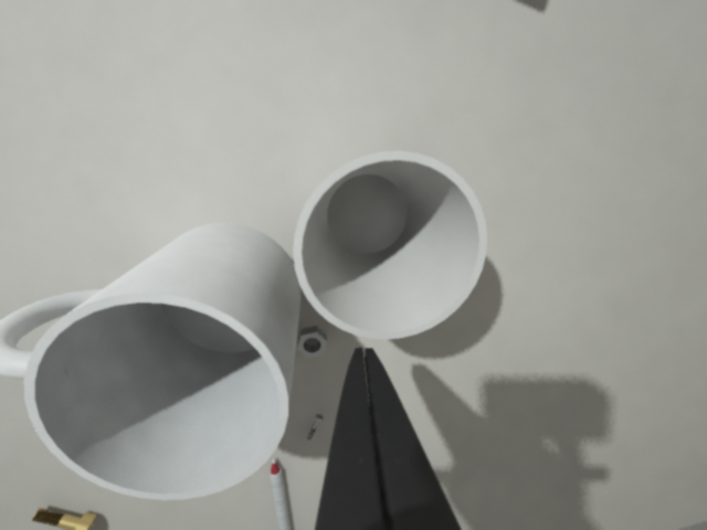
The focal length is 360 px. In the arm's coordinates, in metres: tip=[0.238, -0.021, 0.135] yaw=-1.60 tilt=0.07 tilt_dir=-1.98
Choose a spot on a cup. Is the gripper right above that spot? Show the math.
Cup: pixel (390, 244)
Where the gripper would land: (349, 286)
Offset right in the picture ≈ 0.023 m
Offset up in the picture ≈ 0.028 m
Picture right, in the arm's axes = (cos(yaw), sin(yaw)) = (cos(-1.60), sin(-1.60)) = (-0.029, -1.000)
Picture up, in the arm's axes = (-sin(yaw), cos(yaw)) = (1.000, -0.029)
Move = offset right × picture right + offset up × picture up = 0.023 × (-0.029, -1.000) + 0.028 × (1.000, -0.029) = (0.027, -0.024) m
Goal = tip + move = (0.238, -0.021) + (0.027, -0.024) = (0.265, -0.045) m
Distance to move = √(0.027² + (-0.024)²) = 0.036 m
Lined up (within 0.02 m)? 0.036 ≥ 0.02, so no
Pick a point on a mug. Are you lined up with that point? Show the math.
Mug: pixel (166, 366)
Where the gripper would land: (349, 286)
Offset right in the picture ≈ -0.096 m
Offset up in the picture ≈ -0.029 m
Picture right, in the arm's axes = (cos(yaw), sin(yaw)) = (cos(-1.60), sin(-1.60)) = (-0.029, -1.000)
Picture up, in the arm's axes = (-sin(yaw), cos(yaw)) = (1.000, -0.029)
Move = offset right × picture right + offset up × picture up = -0.096 × (-0.029, -1.000) + (-0.029) × (1.000, -0.029) = (-0.026, 0.097) m
Goal = tip + move = (0.238, -0.021) + (-0.026, 0.097) = (0.212, 0.076) m
Distance to move = √((-0.026)² + 0.097²) = 0.100 m
Lined up (within 0.02 m)? 0.100 ≥ 0.02, so no
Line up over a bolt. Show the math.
Bolt: pixel (315, 425)
Where the gripper would land: (349, 286)
Offset right in the picture ≈ -0.021 m
Offset up in the picture ≈ -0.098 m
Picture right, in the arm's axes = (cos(yaw), sin(yaw)) = (cos(-1.60), sin(-1.60)) = (-0.029, -1.000)
Picture up, in the arm's axes = (-sin(yaw), cos(yaw)) = (1.000, -0.029)
Move = offset right × picture right + offset up × picture up = -0.021 × (-0.029, -1.000) + (-0.098) × (1.000, -0.029) = (-0.097, 0.024) m
Goal = tip + move = (0.238, -0.021) + (-0.097, 0.024) = (0.141, 0.003) m
Distance to move = √((-0.097)² + 0.024²) = 0.100 m
Lined up already (within 0.02 m)? 0.100 ≥ 0.02, so no
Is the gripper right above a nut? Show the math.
Nut: pixel (312, 349)
Where the gripper would land: (349, 286)
Offset right in the picture ≈ -0.023 m
Offset up in the picture ≈ -0.039 m
Picture right, in the arm's axes = (cos(yaw), sin(yaw)) = (cos(-1.60), sin(-1.60)) = (-0.029, -1.000)
Picture up, in the arm's axes = (-sin(yaw), cos(yaw)) = (1.000, -0.029)
Move = offset right × picture right + offset up × picture up = -0.023 × (-0.029, -1.000) + (-0.039) × (1.000, -0.029) = (-0.038, 0.024) m
Goal = tip + move = (0.238, -0.021) + (-0.038, 0.024) = (0.200, 0.003) m
Distance to move = √((-0.038)² + 0.024²) = 0.045 m
Lined up (within 0.02 m)? 0.045 ≥ 0.02, so no
